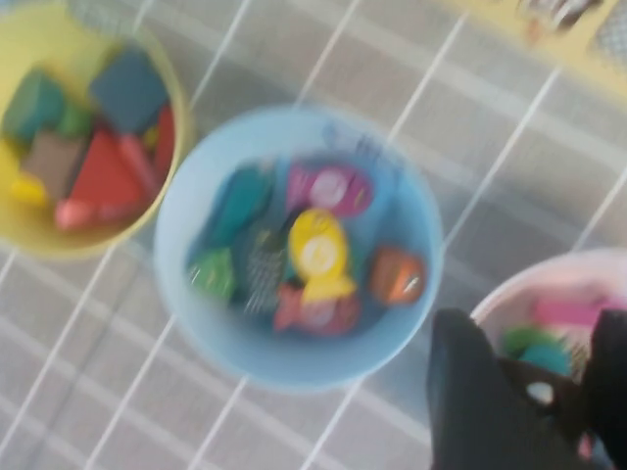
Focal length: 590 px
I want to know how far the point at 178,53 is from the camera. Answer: Looks like 30.9 cm.
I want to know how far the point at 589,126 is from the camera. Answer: Looks like 26.3 cm.
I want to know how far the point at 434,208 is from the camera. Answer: Looks like 27.9 cm.
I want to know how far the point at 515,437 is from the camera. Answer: Looks like 7.1 cm.
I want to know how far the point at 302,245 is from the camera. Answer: Looks like 25.9 cm.
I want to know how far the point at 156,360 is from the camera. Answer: Looks like 31.1 cm.
